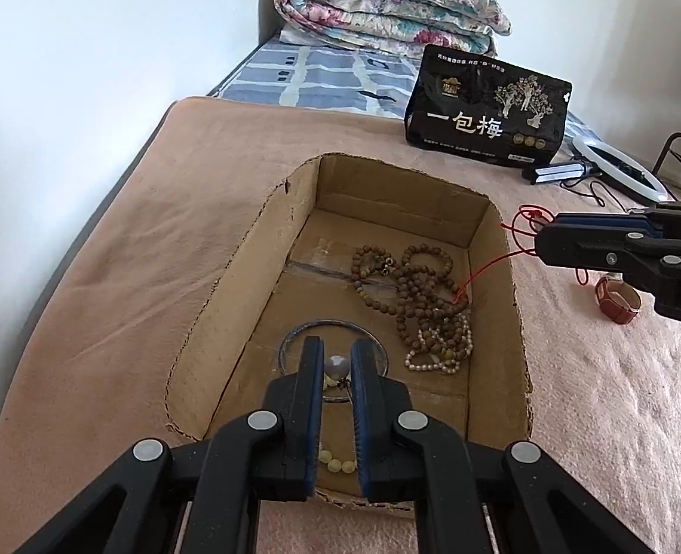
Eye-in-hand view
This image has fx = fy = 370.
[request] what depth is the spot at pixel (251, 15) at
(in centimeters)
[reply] About 79.0 cm.
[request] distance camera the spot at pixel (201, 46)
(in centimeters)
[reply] About 52.1 cm.
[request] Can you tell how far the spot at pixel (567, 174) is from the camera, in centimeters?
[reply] About 48.7 cm.
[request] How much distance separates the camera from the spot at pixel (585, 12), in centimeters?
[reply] About 112.3 cm.
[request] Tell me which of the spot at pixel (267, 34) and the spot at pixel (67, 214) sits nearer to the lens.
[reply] The spot at pixel (67, 214).
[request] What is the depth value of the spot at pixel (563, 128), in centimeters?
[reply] About 44.1 cm.
